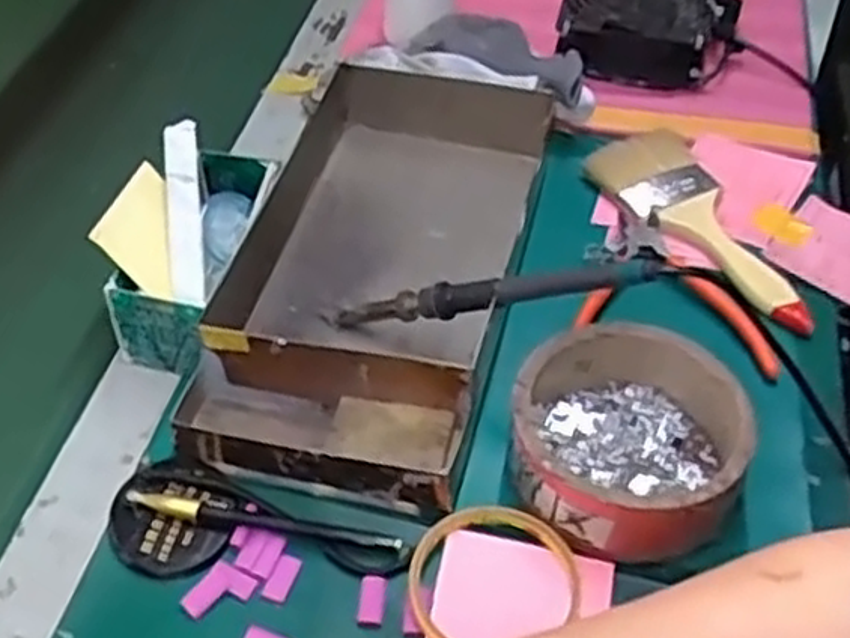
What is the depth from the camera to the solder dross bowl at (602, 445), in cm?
55.5
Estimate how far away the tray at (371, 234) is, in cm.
66.6
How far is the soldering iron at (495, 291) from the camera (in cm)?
59.8
